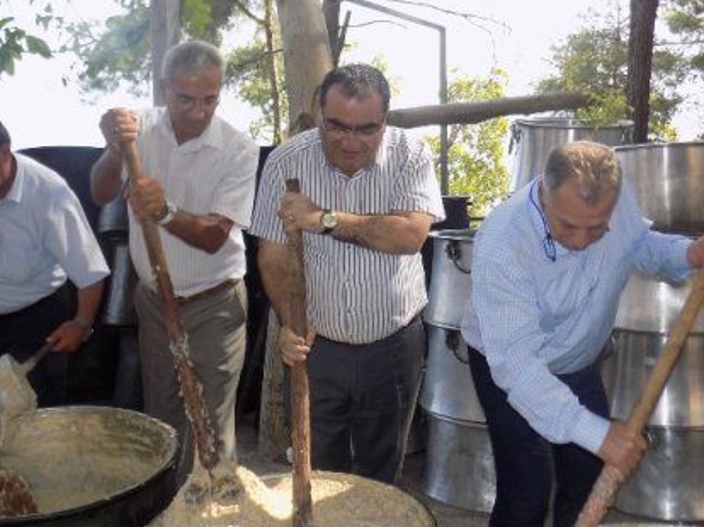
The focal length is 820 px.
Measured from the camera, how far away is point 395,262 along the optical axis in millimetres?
2995

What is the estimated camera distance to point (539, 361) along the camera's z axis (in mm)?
2207

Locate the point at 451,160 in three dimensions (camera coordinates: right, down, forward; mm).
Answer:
(1763, -1823, 14413)

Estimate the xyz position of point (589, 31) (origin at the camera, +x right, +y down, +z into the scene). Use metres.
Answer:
(4.45, -4.35, 15.10)

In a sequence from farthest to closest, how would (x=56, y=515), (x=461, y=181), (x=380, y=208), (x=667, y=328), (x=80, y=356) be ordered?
(x=461, y=181)
(x=80, y=356)
(x=667, y=328)
(x=380, y=208)
(x=56, y=515)

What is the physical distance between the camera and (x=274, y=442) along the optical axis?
4.67 metres

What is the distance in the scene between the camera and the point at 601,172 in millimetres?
2134

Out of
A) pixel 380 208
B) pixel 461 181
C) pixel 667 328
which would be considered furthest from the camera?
pixel 461 181

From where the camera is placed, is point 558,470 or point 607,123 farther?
point 607,123

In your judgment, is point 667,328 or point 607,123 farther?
point 607,123

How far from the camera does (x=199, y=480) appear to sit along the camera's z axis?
2.34 m

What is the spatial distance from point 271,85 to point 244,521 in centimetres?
1412

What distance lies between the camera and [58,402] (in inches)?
151

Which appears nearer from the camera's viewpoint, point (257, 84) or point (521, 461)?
point (521, 461)

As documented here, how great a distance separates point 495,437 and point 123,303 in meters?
2.73

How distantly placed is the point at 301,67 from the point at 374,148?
2.29m

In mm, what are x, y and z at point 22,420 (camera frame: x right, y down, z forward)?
(-1190, 568, 3042)

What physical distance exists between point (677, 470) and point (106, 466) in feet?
8.47

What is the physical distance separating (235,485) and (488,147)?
12.5 m

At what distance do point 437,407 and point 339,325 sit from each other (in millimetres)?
1428

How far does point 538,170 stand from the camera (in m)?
5.02

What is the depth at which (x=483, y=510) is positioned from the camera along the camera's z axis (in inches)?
159

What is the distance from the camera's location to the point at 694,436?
12.7ft
